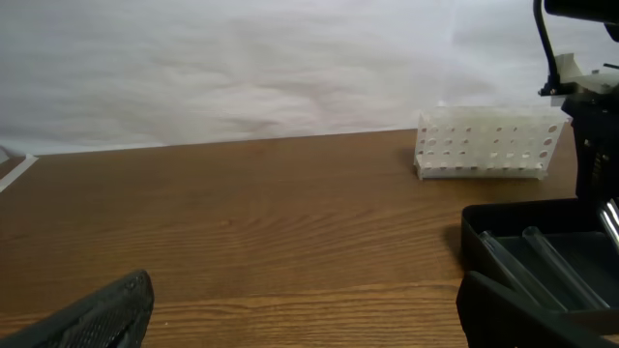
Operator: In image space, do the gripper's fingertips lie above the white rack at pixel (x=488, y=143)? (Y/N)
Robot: N
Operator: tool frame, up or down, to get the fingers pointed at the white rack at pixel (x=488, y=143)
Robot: down
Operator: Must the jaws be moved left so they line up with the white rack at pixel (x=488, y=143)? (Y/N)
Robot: N
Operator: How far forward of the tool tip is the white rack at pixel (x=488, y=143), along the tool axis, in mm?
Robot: around 365 mm
